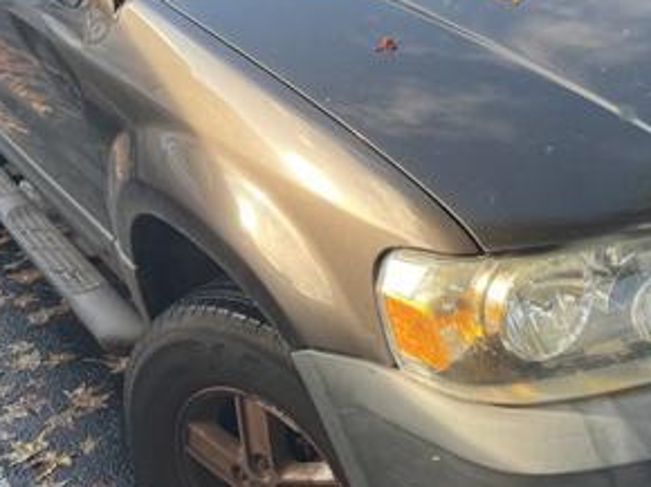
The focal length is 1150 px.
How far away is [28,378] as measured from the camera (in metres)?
3.83

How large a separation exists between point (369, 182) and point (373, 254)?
11 cm

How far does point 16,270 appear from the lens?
4.56 meters

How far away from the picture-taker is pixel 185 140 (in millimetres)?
2246

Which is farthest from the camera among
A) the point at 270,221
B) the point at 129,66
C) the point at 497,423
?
the point at 129,66

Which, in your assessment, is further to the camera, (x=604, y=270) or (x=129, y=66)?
(x=129, y=66)

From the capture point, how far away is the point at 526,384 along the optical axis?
1711mm

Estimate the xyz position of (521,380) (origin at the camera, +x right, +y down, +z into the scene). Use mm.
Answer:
(294, 205, 1715)

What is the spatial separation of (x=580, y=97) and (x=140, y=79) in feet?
3.14

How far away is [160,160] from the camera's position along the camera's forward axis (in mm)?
2342

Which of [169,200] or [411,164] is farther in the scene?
[169,200]

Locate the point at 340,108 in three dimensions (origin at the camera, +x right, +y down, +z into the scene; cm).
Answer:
(3, -23, 197)

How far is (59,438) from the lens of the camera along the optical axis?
3507 mm

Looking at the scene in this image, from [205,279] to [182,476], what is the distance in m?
0.42

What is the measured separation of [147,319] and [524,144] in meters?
1.24

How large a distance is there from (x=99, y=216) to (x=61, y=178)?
0.32 metres

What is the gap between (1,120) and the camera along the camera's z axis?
12.0ft

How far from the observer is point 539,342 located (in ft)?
5.63

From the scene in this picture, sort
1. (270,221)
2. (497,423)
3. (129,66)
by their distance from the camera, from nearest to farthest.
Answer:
1. (497,423)
2. (270,221)
3. (129,66)

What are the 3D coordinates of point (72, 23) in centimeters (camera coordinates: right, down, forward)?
(-58, -51, 273)

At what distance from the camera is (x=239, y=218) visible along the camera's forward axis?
6.81 ft

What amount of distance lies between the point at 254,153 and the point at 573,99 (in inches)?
22.2
